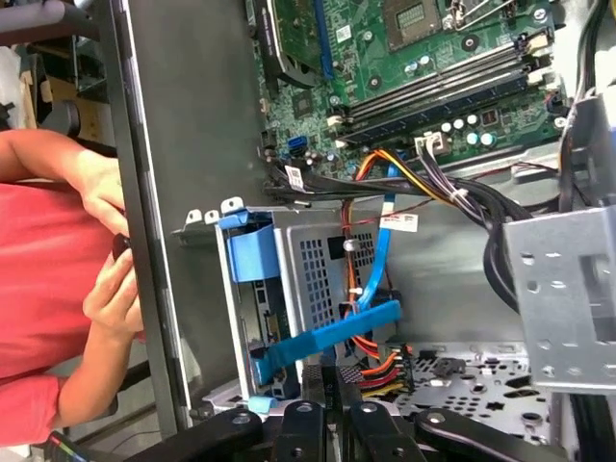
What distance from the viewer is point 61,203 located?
0.668 metres

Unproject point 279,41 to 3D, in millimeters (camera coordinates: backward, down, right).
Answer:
(-282, -144, -19)

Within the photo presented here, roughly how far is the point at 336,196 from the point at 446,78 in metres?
0.119

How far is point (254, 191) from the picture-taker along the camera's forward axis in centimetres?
35.4

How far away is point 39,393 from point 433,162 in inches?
27.25

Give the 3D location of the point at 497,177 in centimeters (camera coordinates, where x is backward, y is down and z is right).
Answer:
(-27.7, -4.2, 14.0)

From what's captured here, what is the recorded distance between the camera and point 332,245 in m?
0.264

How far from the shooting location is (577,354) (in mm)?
128

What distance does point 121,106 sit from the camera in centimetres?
24.8

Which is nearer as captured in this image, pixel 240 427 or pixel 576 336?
pixel 240 427

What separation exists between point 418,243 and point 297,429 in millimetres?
248

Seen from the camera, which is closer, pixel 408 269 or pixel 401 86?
pixel 401 86

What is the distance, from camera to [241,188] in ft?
1.111

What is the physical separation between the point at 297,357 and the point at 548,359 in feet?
0.289

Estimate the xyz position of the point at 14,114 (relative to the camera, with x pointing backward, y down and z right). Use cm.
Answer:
(-188.0, -60.4, -144.7)

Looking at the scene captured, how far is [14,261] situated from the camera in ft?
1.927

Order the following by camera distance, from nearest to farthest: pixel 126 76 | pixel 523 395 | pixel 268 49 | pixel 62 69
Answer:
pixel 523 395 → pixel 126 76 → pixel 268 49 → pixel 62 69

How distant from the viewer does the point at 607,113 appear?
120 mm

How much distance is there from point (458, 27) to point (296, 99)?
148 millimetres

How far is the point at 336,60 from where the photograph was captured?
0.334 metres

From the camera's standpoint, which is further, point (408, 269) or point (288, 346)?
point (408, 269)

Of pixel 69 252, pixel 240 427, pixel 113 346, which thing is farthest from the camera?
pixel 69 252

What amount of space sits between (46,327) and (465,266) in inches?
25.58
